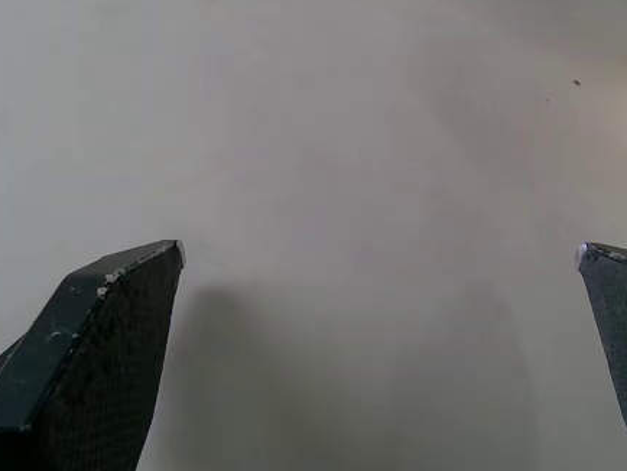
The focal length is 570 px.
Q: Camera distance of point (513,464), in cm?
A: 10.1 cm.
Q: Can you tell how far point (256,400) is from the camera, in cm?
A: 10.1 cm.
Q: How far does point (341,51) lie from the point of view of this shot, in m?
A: 0.153 m.
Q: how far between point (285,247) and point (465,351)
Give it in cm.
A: 4.2 cm.
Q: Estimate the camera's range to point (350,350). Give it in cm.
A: 10.8 cm.
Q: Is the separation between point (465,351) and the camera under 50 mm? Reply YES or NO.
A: NO.
